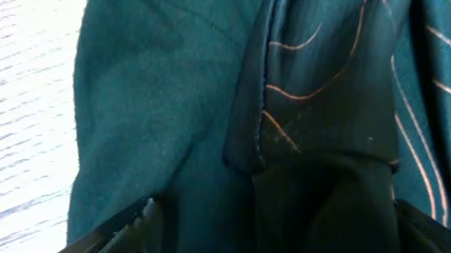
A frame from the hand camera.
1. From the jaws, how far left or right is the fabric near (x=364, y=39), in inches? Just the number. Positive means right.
1.0
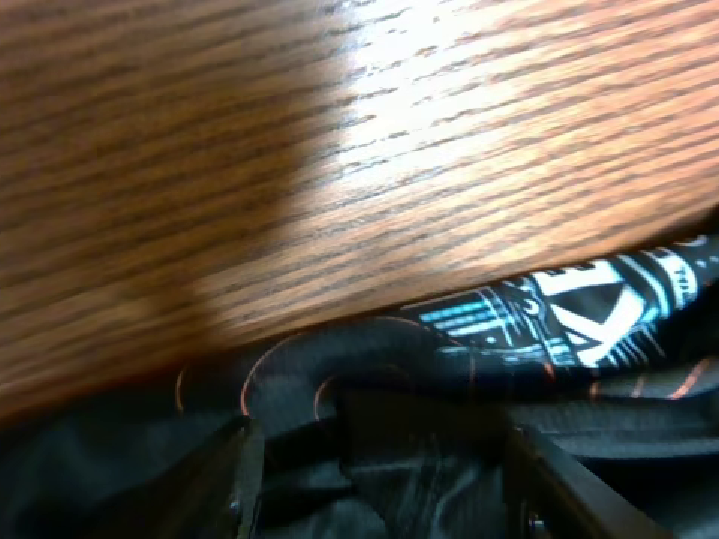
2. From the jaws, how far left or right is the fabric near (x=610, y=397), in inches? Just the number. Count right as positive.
2.0
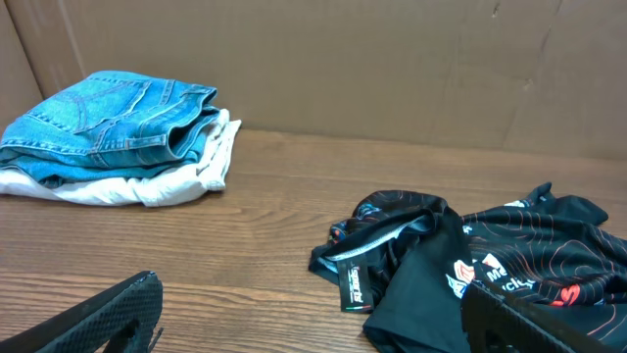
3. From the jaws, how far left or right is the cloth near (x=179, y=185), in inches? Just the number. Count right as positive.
-6.3
